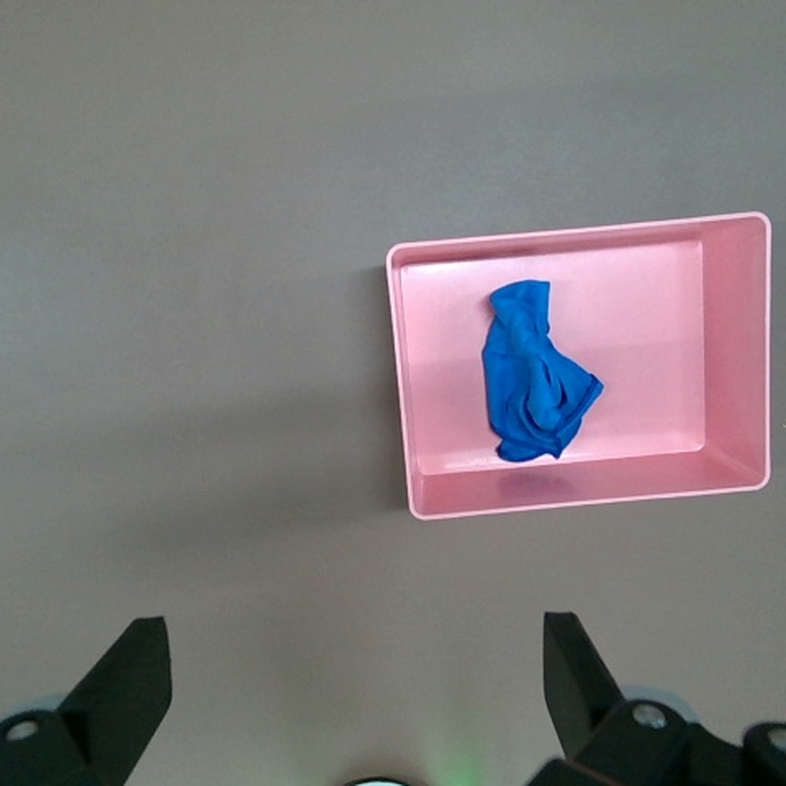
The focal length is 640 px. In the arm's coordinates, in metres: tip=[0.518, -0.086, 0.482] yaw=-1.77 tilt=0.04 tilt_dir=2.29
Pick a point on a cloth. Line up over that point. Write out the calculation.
Cloth: at (542, 393)
Where the gripper would land: (395, 384)
Gap right in the picture ~ 0.135 m
Gap up in the picture ~ -0.001 m
Picture right, in the arm's axes = (cos(yaw), sin(yaw)) = (cos(-1.77), sin(-1.77)) = (-0.198, -0.980)
Picture up, in the arm's axes = (-sin(yaw), cos(yaw)) = (0.980, -0.198)
Move = gap right * picture right + gap up * picture up = 0.135 * (-0.198, -0.980) + (-0.001) * (0.980, -0.198) = (-0.028, -0.132) m
Goal = tip + move = (0.518, -0.086) + (-0.028, -0.132) = (0.490, -0.218) m
Length of the move = sqrt((-0.028)**2 + (-0.132)**2) = 0.135 m
Lined up to begin with (within 0.02 m)? 0.135 >= 0.02, so no
